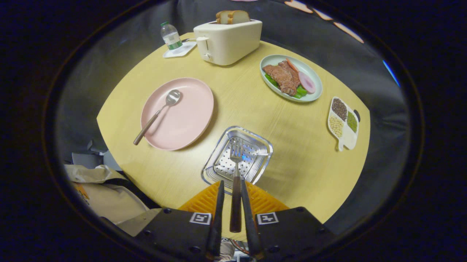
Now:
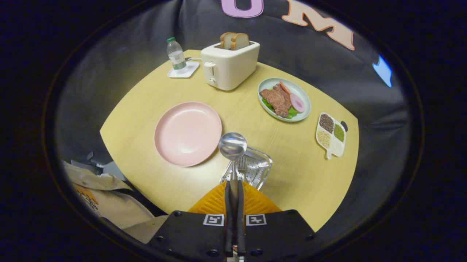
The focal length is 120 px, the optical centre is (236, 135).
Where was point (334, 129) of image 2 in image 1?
[347, 117]
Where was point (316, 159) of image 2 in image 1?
[326, 149]
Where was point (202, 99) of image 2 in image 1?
[196, 76]
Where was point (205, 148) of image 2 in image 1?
[195, 128]
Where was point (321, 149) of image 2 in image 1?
[332, 138]
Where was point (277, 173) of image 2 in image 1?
[280, 162]
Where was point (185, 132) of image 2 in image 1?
[174, 112]
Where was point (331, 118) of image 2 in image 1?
[344, 104]
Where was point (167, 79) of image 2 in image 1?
[162, 59]
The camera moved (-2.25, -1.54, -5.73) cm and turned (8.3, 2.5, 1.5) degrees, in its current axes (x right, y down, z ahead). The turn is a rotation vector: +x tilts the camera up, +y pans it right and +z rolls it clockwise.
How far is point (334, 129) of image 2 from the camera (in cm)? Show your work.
Same point in image 1: (347, 117)
Lens distortion: too large to triangulate
Estimated depth ≈ 33.0 cm
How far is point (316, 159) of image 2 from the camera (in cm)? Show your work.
Same point in image 1: (326, 149)
Lens distortion: too large to triangulate
Estimated depth ≈ 31.0 cm
